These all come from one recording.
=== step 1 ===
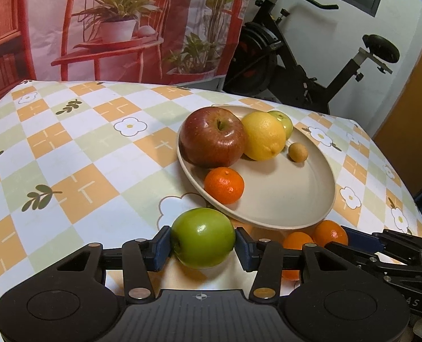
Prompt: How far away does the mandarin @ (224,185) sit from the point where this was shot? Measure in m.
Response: 0.185 metres

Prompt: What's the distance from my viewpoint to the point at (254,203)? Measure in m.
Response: 0.211 metres

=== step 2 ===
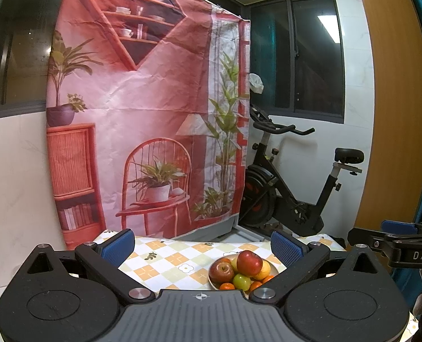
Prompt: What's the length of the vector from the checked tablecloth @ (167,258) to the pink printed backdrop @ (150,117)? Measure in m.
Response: 0.660 metres

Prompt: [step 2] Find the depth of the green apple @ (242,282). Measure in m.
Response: 0.462 metres

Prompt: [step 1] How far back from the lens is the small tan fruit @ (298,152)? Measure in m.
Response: 0.261 metres

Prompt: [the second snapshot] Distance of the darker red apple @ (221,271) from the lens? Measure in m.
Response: 0.485 metres

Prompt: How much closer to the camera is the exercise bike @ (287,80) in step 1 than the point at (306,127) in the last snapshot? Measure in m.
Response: 0.457 metres

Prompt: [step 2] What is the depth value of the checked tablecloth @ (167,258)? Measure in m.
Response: 0.600 metres

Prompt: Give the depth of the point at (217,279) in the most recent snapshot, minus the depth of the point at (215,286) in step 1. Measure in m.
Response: 0.330 metres

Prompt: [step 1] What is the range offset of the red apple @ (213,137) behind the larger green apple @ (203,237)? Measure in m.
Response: 0.065 metres

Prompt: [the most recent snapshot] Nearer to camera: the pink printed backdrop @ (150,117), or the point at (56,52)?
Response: The point at (56,52)

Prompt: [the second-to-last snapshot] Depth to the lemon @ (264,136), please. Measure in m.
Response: 0.216 metres

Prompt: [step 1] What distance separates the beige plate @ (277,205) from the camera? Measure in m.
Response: 0.216 metres

